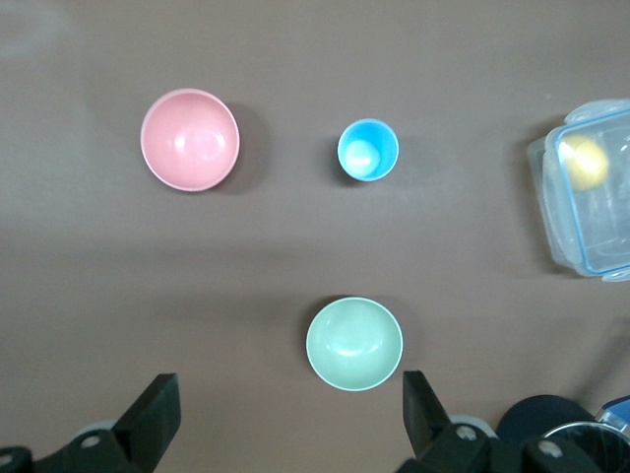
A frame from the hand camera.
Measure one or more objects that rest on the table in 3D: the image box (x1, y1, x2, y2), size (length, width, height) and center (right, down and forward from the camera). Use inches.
- blue cup: [338, 118, 399, 181]; [3.2, 3.1, 1.6]; [2.9, -4.7, 21.2] in
- pink bowl: [141, 89, 239, 191]; [5.4, 5.0, 1.7]; [-6.9, -5.3, 21.4] in

